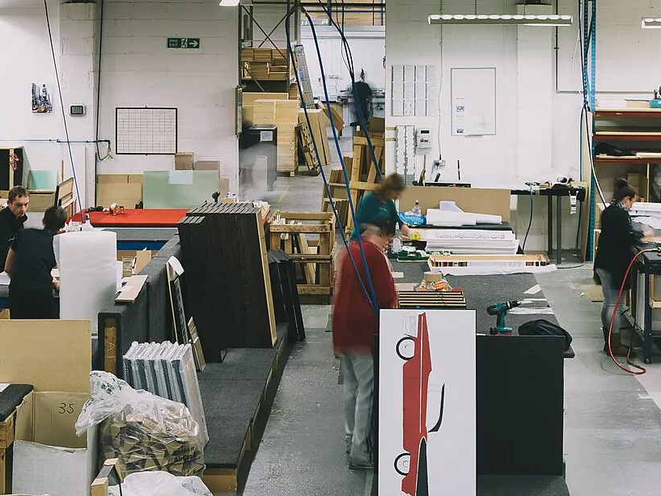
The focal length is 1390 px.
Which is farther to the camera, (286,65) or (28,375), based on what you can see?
(286,65)

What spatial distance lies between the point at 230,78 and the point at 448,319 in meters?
9.75

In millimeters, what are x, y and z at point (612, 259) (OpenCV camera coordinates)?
(2244, 91, 11020)

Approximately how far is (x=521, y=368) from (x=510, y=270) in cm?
344

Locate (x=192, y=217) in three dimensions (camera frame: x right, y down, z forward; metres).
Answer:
(-1.04, -0.23, 10.52)

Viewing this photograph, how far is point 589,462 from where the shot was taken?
27.5 ft

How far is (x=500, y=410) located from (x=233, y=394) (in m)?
2.44

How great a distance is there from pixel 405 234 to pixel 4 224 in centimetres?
399

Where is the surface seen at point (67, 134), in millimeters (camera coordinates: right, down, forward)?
(-3010, -1295, 15901)

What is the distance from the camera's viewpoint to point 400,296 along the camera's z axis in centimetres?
850

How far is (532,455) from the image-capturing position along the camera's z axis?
23.6 feet

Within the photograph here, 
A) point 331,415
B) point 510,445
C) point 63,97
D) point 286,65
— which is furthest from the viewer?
point 286,65

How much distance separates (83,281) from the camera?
26.9ft

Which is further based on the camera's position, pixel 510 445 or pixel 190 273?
pixel 190 273

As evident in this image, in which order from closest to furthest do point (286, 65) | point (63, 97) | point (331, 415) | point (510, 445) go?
point (510, 445)
point (331, 415)
point (63, 97)
point (286, 65)

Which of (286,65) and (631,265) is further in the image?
(286,65)

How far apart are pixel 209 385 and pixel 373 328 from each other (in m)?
1.94

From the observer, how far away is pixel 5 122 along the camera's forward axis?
52.0 feet

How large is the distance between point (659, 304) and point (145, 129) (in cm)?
720

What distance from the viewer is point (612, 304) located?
436 inches

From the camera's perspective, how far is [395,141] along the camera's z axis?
53.7ft

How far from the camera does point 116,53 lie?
1615 cm

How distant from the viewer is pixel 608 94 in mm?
16400
